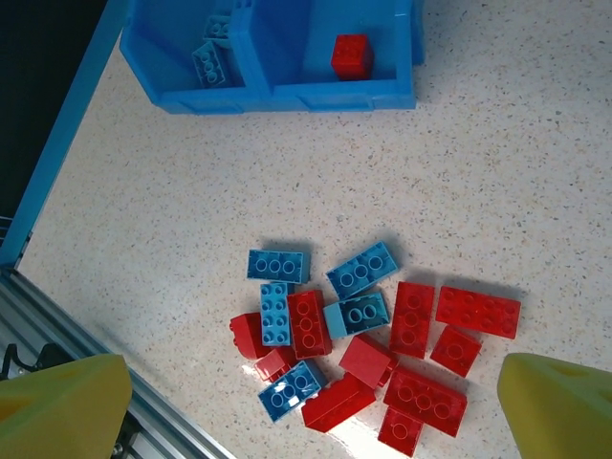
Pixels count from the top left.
The distance between the lens and the tray seen at (277, 98) is 0.38 meters.
The camera is separated from the spot at pixel (371, 283) by 0.35 meters.
Judging by eye, the spot at pixel (571, 77) is 0.33 meters from the camera.
